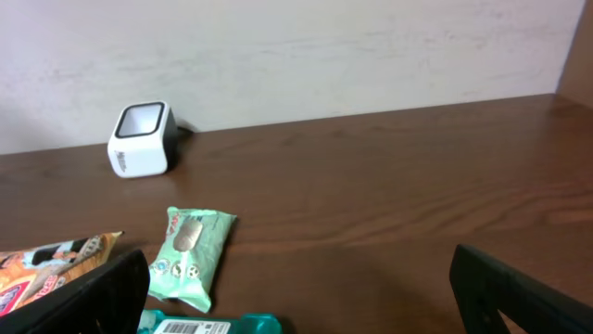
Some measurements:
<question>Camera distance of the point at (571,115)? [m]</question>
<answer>0.513 metres</answer>
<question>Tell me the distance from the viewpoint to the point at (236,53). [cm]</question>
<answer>53.9 centimetres</answer>
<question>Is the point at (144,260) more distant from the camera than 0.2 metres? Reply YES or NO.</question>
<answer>NO</answer>
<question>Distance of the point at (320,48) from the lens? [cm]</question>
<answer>53.9 centimetres</answer>
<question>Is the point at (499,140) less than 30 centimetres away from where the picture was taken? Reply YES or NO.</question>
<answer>NO</answer>
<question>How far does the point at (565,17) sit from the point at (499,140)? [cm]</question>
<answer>27.5 centimetres</answer>
